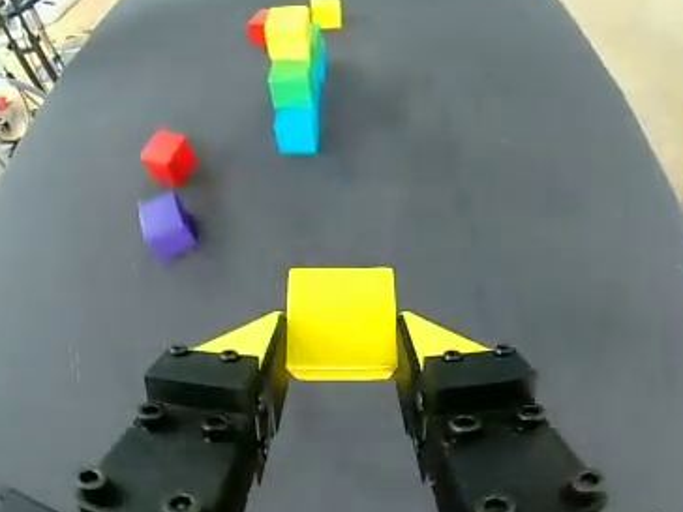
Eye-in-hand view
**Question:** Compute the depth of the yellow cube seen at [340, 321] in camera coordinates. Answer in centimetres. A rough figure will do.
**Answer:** around 11 cm

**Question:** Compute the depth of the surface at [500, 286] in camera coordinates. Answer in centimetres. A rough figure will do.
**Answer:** around 25 cm

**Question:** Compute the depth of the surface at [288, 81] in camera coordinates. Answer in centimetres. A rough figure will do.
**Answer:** around 26 cm

